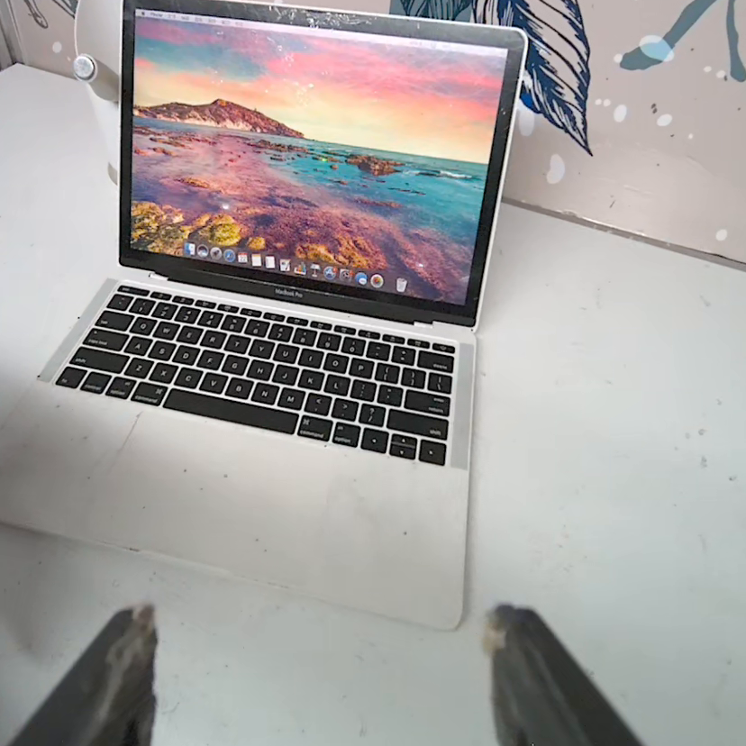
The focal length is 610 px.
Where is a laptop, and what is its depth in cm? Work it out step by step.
Position in the image: (243, 423)
Endpoints: (206, 566), (341, 12)
Size in the image = sqrt((341 - 206)^2 + (566 - 12)^2) = 570 px
Real size ≈ 35.1 cm
Depth = focal length * real size / size in the image = 610 * 35.1 / 570 = 37.6 cm
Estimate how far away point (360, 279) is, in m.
0.480
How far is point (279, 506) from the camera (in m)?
0.374
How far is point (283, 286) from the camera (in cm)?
49.5
